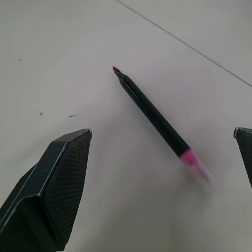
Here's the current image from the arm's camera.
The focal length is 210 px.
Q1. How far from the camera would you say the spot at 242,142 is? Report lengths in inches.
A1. 3.7 inches

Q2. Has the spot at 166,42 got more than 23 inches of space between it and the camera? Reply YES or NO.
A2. NO

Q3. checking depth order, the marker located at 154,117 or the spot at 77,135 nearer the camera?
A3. the spot at 77,135

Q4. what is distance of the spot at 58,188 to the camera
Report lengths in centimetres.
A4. 6.6 centimetres

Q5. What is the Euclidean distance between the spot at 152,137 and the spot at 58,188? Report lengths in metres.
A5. 0.105 metres

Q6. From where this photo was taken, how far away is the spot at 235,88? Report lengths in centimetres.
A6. 20.5 centimetres

